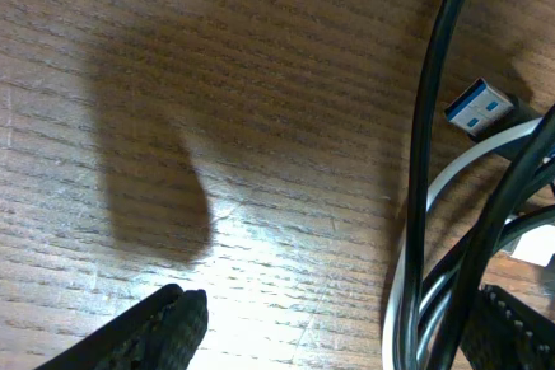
TCP lateral offset to the blue-tongued plug @ x=480, y=108 - right: 4 cm
Hand cam up/down from the gripper's centerline for the blue-tongued plug @ x=480, y=108 - up
the blue-tongued plug @ x=480, y=108 approach depth from the fingertips - 3 cm
